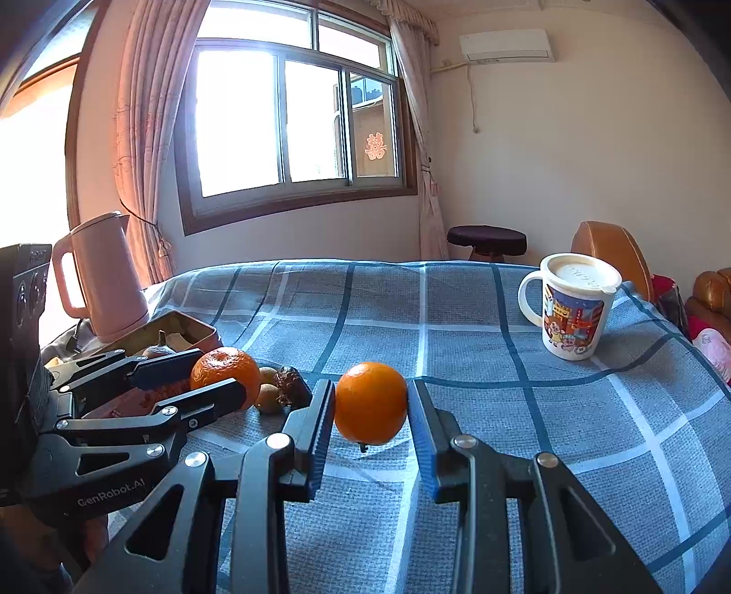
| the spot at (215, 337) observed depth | 10.5 in |
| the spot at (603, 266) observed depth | 9.2 in |
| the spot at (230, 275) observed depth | 17.7 in |
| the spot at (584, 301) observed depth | 8.3 in |
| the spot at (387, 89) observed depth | 69.1 in |
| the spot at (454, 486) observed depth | 2.4 in |
